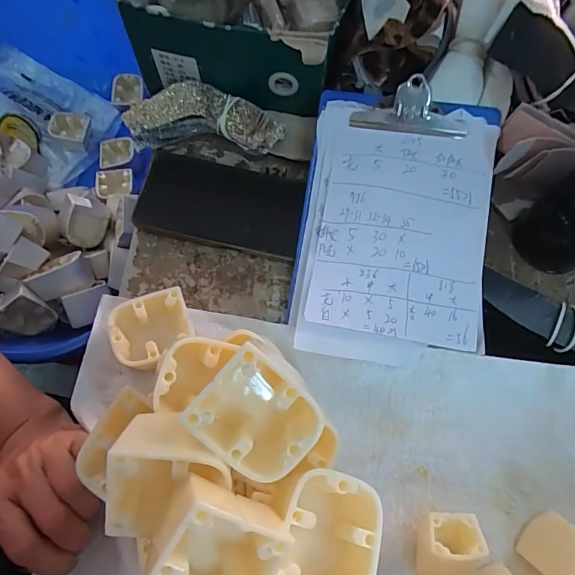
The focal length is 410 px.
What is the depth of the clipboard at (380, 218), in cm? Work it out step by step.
Endpoints: (370, 108), (370, 362)
Physical size ~ 20.2 cm
Apparent size = 362 - 108 = 254 px
Distance = focal length * physical size / apparent size = 410 * 20.2 / 254 = 32.6 cm
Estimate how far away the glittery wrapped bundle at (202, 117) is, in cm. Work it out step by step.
Endpoints: (122, 118), (284, 127)
Physical size ~ 14.7 cm
Apparent size = sqrt((284 - 122)**2 + (127 - 118)**2) = 162 px
Distance = focal length * physical size / apparent size = 410 * 14.7 / 162 = 37.2 cm
